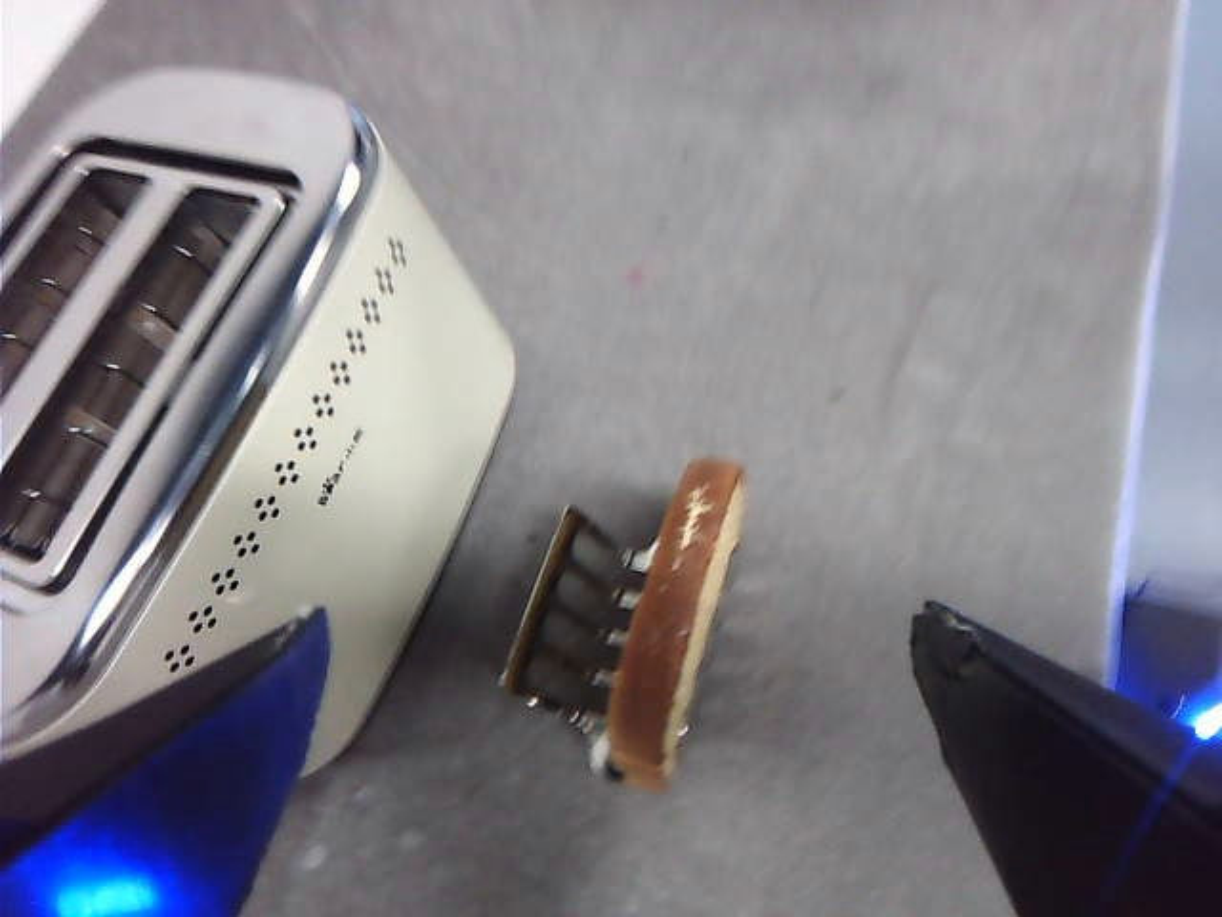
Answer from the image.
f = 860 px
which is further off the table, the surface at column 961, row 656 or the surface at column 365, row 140 the surface at column 961, row 656
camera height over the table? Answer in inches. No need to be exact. 15 inches
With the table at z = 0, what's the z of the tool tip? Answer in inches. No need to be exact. 10 inches
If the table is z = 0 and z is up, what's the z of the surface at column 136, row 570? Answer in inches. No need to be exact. 7 inches
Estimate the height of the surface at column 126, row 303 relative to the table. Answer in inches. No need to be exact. 7 inches
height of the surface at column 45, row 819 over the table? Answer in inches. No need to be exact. 13 inches
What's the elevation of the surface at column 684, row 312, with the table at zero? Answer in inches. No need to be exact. 0 inches
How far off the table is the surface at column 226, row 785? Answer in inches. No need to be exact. 12 inches
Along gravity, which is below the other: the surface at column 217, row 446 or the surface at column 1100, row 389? the surface at column 1100, row 389
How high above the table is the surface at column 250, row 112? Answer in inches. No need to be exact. 7 inches
